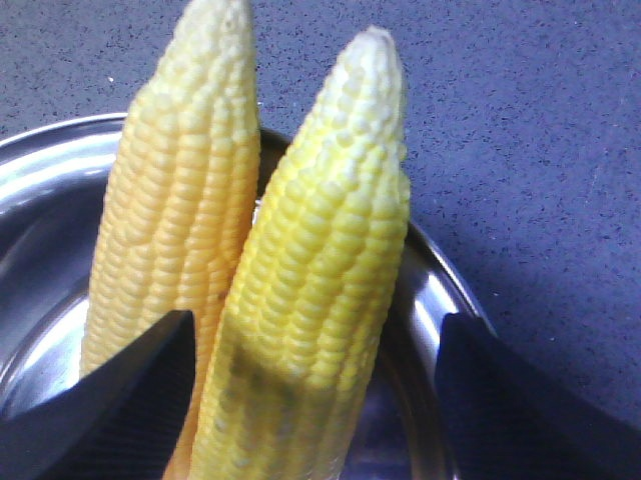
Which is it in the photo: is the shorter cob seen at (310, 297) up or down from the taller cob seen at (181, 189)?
Down
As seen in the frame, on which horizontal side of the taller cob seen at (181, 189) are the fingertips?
Right
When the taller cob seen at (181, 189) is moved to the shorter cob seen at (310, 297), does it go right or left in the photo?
Right
